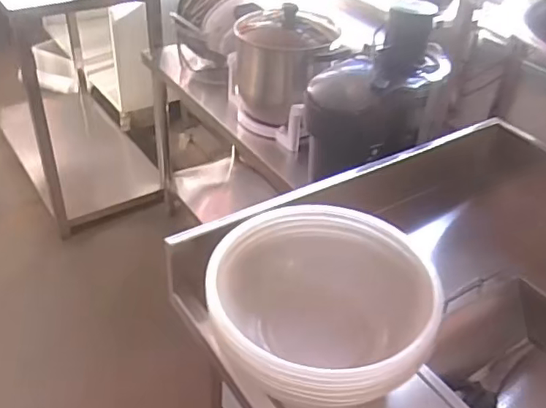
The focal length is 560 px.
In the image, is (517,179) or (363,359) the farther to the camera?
(517,179)

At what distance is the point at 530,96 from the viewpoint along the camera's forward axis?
63.18 inches

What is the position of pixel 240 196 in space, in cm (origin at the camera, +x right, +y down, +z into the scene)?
(-14.2, -3.1, 242.2)

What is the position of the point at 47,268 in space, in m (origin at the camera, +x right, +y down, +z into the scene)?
(-0.985, 0.281, 2.459)

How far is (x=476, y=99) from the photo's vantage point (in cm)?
176.4

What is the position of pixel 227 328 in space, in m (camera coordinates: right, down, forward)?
(-0.056, 0.153, 0.690)

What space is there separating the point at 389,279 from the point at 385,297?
26 mm

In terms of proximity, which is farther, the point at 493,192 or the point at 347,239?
the point at 493,192

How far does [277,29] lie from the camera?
4.726ft

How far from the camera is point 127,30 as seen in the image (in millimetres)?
2649

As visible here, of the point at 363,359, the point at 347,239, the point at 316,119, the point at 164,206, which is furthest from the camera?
the point at 164,206

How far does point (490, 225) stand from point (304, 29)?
78.7cm

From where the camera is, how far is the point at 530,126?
1.63 metres

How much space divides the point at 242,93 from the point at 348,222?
81.7cm

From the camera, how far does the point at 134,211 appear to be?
238.7 cm

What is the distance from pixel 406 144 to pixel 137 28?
1.84 m

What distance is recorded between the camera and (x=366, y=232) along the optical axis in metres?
0.83

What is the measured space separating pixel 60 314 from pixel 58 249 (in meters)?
0.28

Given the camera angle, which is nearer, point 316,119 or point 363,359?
point 363,359

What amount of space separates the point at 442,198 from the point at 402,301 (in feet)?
1.70

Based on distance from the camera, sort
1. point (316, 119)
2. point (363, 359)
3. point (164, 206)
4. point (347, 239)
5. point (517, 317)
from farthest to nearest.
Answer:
point (164, 206)
point (316, 119)
point (517, 317)
point (347, 239)
point (363, 359)

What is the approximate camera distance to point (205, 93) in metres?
1.86

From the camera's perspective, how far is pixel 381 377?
658 mm
